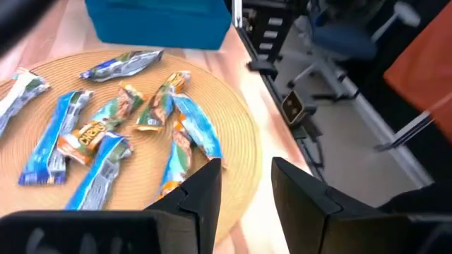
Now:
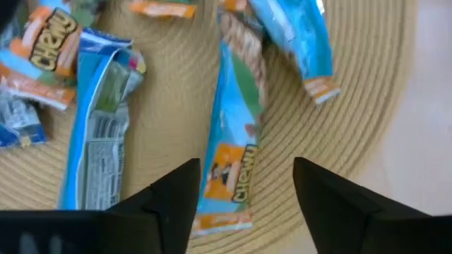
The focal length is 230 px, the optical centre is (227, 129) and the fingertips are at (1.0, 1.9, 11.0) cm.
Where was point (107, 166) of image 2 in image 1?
[101, 191]
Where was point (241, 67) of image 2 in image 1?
[180, 150]
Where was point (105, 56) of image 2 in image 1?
[118, 139]
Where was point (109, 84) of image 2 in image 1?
[116, 150]
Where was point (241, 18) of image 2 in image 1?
[182, 133]
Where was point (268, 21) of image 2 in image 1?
[193, 136]
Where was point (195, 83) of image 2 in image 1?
[155, 162]
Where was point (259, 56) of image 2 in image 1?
[189, 147]
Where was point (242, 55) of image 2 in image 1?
[181, 145]
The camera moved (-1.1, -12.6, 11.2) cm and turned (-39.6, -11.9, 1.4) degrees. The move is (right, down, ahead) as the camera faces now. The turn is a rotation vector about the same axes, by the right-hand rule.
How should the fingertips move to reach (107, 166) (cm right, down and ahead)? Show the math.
Match in image 1: (101, 191)
Lens distortion: small
Without the rotation = (101, 191) rotated by (39.6, 11.9, -1.4) degrees = (153, 28)
Disparity in y = 28 - 166 = -138 px
Pixels from centre = 28 - 129 = -101 px
Depth = (focal length * move down - pixels from centre * move ahead) / disparity = (230 * (-12.6) - (-101) * 11.2) / (-138) = (-2898 - (-1131.2)) / (-138) = -1766.8 / (-138) = 12.8 cm
Right of the camera = (x - centre x) * depth / focal length = (107 - 227) * 12.8 / 230 = -6.7 cm
Down from the camera = (y - centre y) * depth / focal length = (166 - 129) * 12.8 / 230 = 2.1 cm
From the fingertips = (right, down, depth) - fingertips = (-6.7, 2.1, 12.8) - (1.0, 1.9, 11.0) = (-7.7, 0.2, 1.8) cm
Between the fingers? no
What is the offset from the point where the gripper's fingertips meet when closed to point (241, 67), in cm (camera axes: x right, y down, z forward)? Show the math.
Match in image 1: (180, 150)
Lens distortion: small
Without the rotation = (180, 150) rotated by (39.6, 11.9, -1.4) degrees = (224, -27)
Disparity in y = -27 - 67 = -94 px
Pixels from centre = -27 - 129 = -156 px
Depth = (focal length * move down - pixels from centre * move ahead) / disparity = (230 * (-12.6) - (-156) * 11.2) / (-94) = (-2898 - (-1747.2)) / (-94) = -1150.8 / (-94) = 12.2 cm
Right of the camera = (x - centre x) * depth / focal length = (241 - 227) * 12.2 / 230 = 0.7 cm
Down from the camera = (y - centre y) * depth / focal length = (67 - 129) * 12.2 / 230 = -3.3 cm
From the fingertips = (right, down, depth) - fingertips = (0.7, -3.3, 12.2) - (1.0, 1.9, 11.0) = (-0.3, -5.2, 1.2) cm
Between the fingers? no
